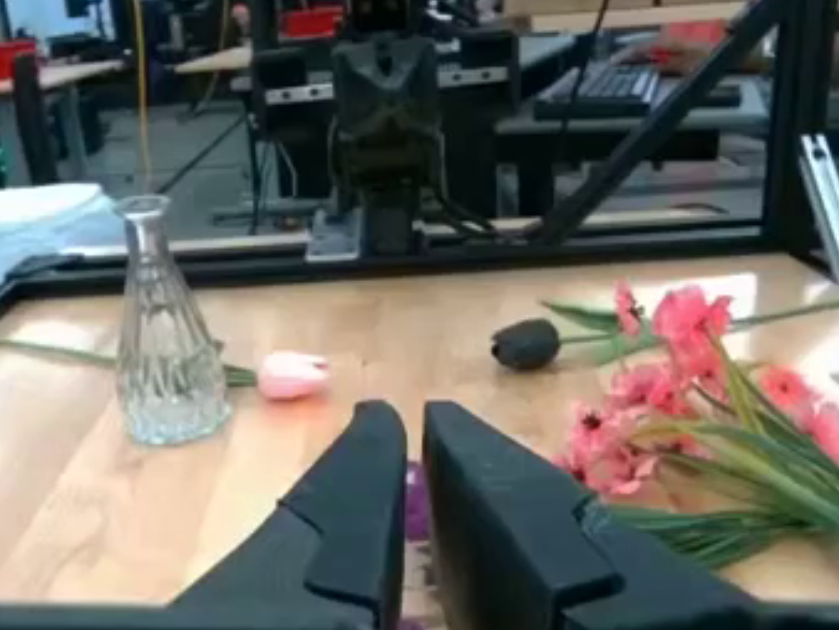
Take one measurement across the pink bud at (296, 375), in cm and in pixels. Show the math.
Actual span ≈ 4.7 cm
Endpoints: (256, 375), (328, 375)
Span in pixels = 328 - 256 = 72 px
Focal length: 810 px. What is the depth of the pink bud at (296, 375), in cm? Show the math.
Depth = focal length × actual span / span in pixels = 810 × 4.7 / 72 = 52.9 cm
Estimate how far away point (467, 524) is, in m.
0.083
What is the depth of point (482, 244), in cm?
75.3
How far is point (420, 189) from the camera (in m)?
0.748
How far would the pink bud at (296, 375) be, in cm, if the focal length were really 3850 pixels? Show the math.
Depth = focal length × actual span / span in pixels = 3850 × 4.7 / 72 = 251.3 cm
